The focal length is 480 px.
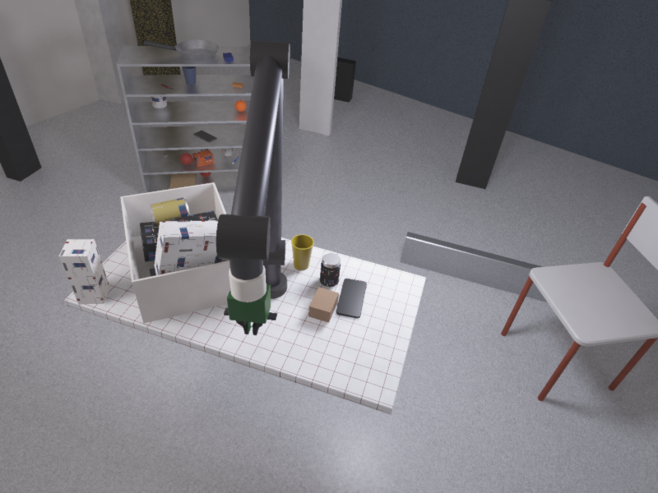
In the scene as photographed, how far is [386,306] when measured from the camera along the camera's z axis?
4.913 ft

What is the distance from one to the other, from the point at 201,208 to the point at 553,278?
5.189ft

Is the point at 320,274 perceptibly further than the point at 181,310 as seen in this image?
Yes

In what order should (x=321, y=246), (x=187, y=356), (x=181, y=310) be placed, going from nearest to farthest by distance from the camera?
1. (x=181, y=310)
2. (x=187, y=356)
3. (x=321, y=246)

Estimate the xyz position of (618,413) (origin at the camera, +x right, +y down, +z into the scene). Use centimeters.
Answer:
(133.1, 77.1, 221.0)

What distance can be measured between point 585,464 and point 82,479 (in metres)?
2.022

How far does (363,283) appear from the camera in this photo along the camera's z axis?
5.099 ft

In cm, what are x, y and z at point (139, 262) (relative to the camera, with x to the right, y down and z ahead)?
(-61.5, 5.2, 155.7)

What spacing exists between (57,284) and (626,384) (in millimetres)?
2931

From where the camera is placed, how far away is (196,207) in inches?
65.56

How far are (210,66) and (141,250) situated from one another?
1498 mm

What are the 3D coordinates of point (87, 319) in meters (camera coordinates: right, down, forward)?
(-1.203, 0.363, 2.393)

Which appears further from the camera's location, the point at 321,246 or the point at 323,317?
the point at 321,246

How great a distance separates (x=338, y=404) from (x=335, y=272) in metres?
0.900

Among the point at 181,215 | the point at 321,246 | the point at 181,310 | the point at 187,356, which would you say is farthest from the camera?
the point at 321,246

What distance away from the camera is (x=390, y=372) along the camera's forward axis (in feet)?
4.314

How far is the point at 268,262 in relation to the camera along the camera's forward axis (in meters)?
1.396

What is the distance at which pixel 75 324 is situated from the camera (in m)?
2.365

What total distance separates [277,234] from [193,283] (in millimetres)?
275

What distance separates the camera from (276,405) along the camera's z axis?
2.116m

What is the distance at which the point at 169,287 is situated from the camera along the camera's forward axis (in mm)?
1326

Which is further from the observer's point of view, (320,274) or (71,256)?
(320,274)

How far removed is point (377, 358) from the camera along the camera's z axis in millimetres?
1346
